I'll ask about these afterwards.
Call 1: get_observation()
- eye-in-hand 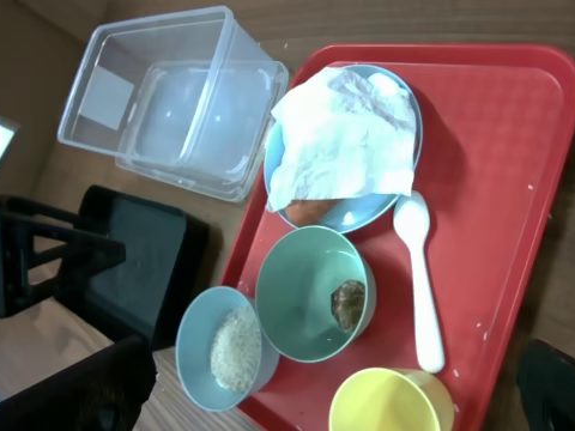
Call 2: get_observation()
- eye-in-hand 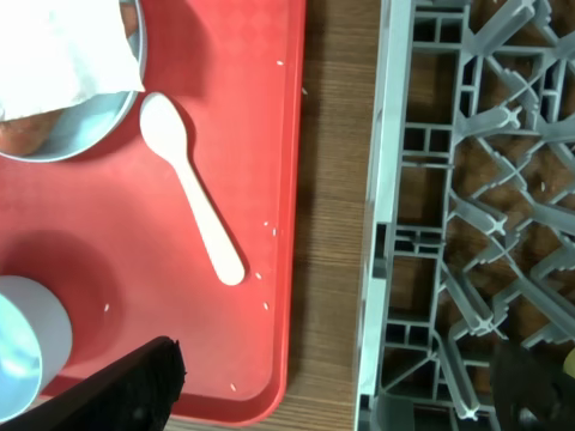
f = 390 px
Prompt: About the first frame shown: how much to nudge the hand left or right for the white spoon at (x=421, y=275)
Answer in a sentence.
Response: The arm's lateral step to align the jaws with the white spoon at (x=421, y=275) is 7.5cm to the right.

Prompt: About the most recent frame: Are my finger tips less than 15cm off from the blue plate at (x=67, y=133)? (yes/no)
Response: no

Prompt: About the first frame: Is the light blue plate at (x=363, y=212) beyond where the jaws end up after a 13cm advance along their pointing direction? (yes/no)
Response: yes

